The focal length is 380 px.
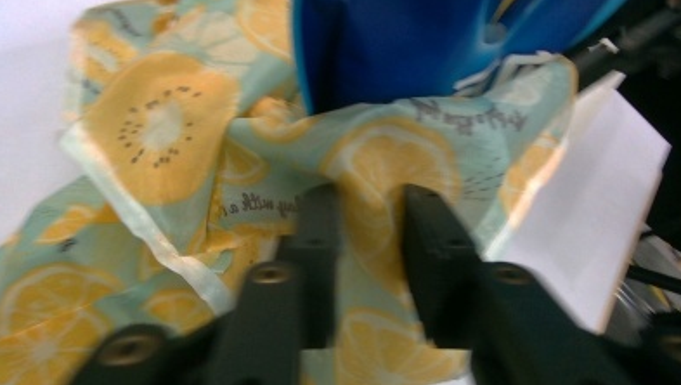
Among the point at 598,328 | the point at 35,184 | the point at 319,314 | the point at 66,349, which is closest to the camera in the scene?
the point at 319,314

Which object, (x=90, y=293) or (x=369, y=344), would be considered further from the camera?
(x=90, y=293)

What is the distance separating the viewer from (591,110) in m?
0.461

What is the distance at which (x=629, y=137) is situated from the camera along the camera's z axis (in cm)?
47.2

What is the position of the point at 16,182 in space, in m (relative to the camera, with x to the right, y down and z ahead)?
(-0.178, -0.005, 0.202)

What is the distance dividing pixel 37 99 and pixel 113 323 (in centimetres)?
15.6

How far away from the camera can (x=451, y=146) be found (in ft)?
0.351

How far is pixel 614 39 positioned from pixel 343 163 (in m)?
0.223

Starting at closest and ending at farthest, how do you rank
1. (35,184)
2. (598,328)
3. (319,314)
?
1. (319,314)
2. (35,184)
3. (598,328)

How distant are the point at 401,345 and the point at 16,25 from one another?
302 mm

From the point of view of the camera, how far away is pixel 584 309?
33.0 centimetres

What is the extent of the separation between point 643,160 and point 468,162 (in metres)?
0.487

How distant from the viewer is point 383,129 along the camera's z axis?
10.0 cm

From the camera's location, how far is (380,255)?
9.7 centimetres

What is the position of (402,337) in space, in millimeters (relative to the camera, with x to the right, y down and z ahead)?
(16, 38, 99)

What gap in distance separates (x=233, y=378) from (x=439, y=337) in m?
0.047

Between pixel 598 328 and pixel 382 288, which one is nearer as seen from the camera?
pixel 382 288

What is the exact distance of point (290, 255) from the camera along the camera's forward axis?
0.249 feet

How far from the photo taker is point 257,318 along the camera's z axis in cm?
5.9

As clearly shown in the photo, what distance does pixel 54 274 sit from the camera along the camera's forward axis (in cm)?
15.1

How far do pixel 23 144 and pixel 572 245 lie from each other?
16.98 inches

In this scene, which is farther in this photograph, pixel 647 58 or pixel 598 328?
pixel 598 328

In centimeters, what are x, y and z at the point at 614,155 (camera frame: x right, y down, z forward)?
(32.0, -4.4, 44.2)
